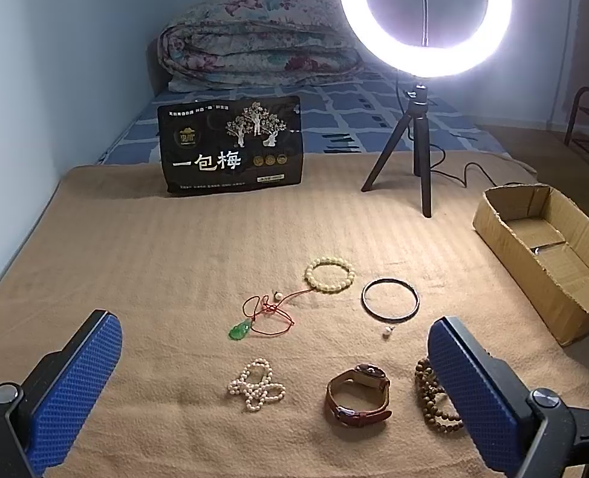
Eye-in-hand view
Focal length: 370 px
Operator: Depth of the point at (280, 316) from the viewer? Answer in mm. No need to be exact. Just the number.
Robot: 405
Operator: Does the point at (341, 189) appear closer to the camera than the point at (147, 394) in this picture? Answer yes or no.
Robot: No.
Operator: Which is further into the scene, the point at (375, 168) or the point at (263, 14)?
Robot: point at (263, 14)
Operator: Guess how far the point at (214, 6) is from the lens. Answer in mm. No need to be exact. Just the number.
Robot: 1024
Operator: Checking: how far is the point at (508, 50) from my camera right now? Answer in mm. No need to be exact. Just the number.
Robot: 1588
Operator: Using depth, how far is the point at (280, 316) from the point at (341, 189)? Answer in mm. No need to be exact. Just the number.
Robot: 296
